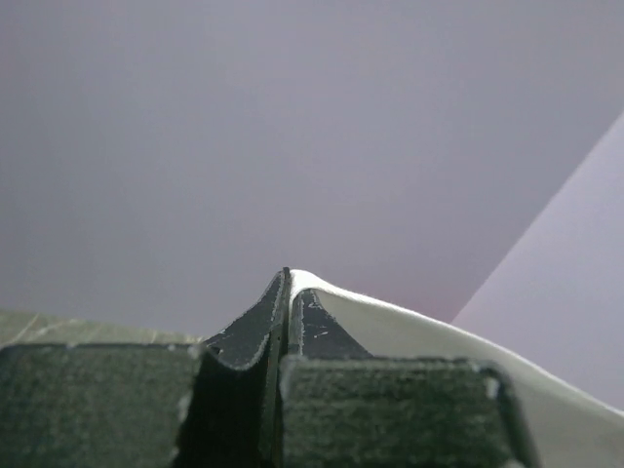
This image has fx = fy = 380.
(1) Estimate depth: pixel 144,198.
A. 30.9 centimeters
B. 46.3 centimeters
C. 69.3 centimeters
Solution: C. 69.3 centimeters
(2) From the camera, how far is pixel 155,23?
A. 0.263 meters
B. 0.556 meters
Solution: B. 0.556 meters
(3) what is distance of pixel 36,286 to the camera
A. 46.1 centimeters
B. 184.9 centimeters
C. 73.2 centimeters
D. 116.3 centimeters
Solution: C. 73.2 centimeters
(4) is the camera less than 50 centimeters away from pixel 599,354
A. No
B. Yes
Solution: A. No
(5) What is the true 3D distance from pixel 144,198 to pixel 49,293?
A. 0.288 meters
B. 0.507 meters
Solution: A. 0.288 meters
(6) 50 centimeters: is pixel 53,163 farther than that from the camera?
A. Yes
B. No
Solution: A. Yes
